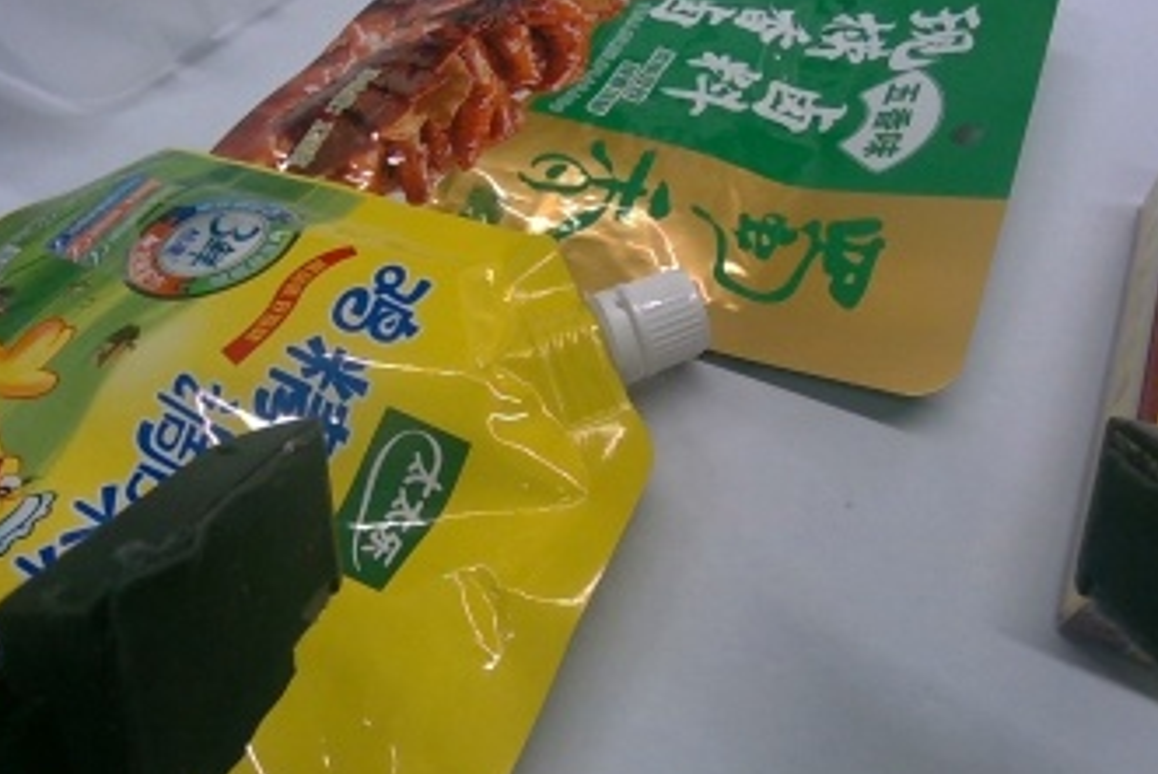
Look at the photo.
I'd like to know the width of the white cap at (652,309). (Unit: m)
0.022 m
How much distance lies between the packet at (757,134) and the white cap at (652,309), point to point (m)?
0.081 m
